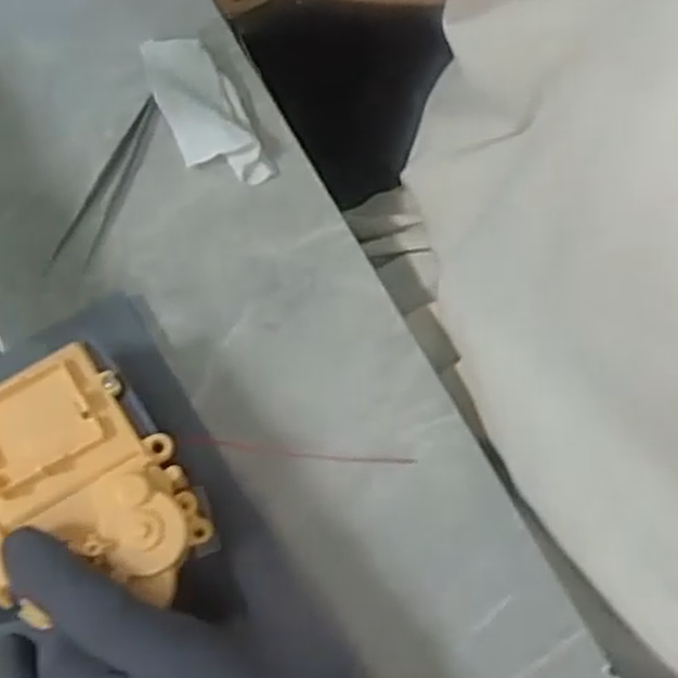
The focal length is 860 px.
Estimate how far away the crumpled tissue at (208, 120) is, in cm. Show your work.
Opposite edges: (174, 39), (248, 185)
True size: about 7.4 cm
Apparent size = sqrt((248 - 174)^2 + (185 - 39)^2) = 164 px
Distance from the camera = focal length * true size / apparent size = 860 * 7.4 / 164 = 38.8 cm
